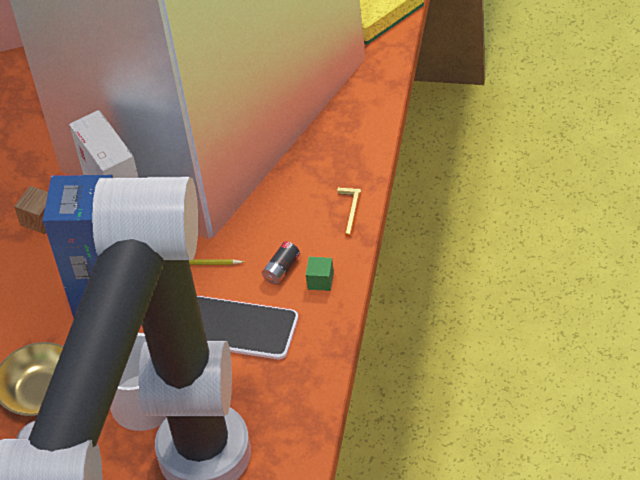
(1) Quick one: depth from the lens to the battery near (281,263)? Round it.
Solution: 227 centimeters
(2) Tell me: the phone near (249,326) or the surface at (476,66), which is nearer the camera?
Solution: the phone near (249,326)
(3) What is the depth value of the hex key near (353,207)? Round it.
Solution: 234 centimeters
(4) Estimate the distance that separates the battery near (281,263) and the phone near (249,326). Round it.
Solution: 9 centimeters
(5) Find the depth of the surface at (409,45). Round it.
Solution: 252 centimeters
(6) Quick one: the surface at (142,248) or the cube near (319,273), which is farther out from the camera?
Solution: the cube near (319,273)
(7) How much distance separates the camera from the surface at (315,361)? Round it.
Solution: 220 centimeters
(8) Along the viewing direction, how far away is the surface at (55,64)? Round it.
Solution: 224 centimeters
